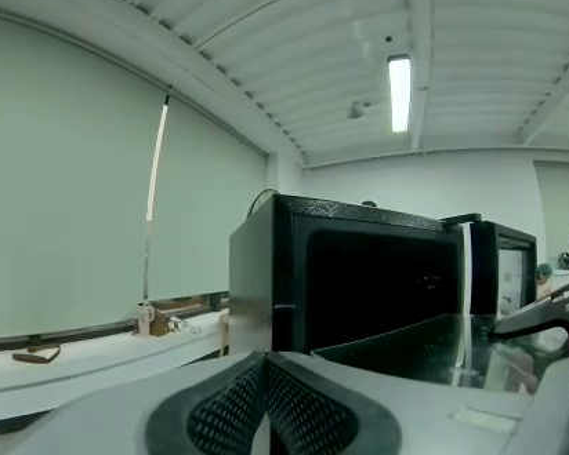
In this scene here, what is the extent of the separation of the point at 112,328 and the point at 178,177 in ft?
4.57

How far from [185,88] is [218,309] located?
2277mm

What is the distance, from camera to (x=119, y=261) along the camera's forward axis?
1.22 m

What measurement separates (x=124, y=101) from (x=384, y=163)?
366.6cm

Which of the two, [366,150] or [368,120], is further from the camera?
[366,150]

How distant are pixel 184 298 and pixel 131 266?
61.5 cm

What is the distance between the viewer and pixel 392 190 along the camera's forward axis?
131.43 inches

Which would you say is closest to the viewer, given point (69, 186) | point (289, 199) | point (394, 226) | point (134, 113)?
point (289, 199)

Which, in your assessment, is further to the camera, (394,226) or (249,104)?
(249,104)

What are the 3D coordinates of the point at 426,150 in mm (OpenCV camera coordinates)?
(2273, -1261, 3019)

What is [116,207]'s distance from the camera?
4.050 feet

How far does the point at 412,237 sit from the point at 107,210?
1677 mm

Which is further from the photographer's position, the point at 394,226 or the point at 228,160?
the point at 228,160

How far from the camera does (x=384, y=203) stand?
132.48 inches

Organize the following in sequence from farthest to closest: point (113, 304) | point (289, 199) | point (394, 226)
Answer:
point (113, 304)
point (394, 226)
point (289, 199)

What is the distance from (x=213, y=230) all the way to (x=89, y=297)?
52.16 inches

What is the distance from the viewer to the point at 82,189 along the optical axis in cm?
100.8

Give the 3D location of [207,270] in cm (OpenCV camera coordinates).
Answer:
(-78.3, 44.0, 200.4)

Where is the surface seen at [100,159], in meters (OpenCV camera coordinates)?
(-1.271, -0.525, 1.125)

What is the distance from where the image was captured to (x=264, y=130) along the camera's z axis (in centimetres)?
271.3

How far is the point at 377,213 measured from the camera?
25.4 cm

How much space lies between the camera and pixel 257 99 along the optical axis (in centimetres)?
240.3

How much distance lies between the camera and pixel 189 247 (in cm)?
182.8
